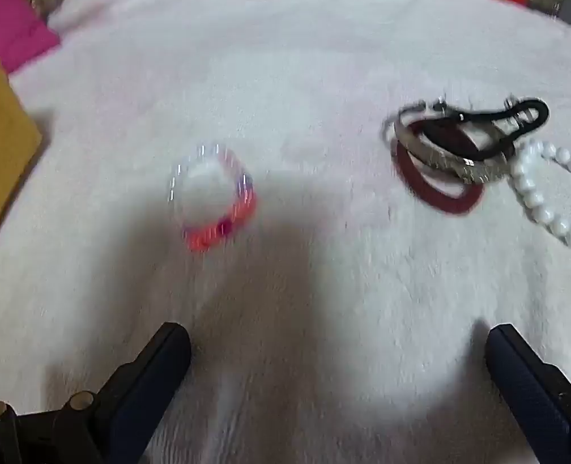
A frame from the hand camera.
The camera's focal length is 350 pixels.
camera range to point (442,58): 21.9 cm
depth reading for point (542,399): 6.2 cm
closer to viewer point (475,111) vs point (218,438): point (218,438)
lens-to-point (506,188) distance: 14.7 cm
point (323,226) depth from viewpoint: 14.3 cm
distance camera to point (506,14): 32.3 cm
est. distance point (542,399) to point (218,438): 9.7 cm
